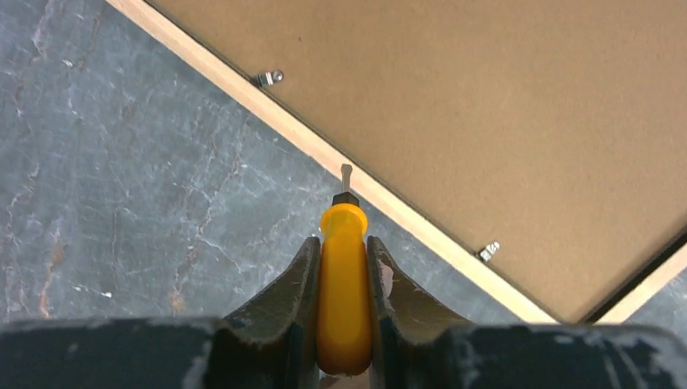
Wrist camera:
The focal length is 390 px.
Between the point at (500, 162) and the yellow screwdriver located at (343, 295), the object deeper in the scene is the point at (500, 162).
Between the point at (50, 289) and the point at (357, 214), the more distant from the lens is the point at (50, 289).
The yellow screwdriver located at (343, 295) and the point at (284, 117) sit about 17.4cm from each other.
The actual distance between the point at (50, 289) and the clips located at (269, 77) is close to 25.4cm.
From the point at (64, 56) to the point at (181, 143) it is 9.4cm.
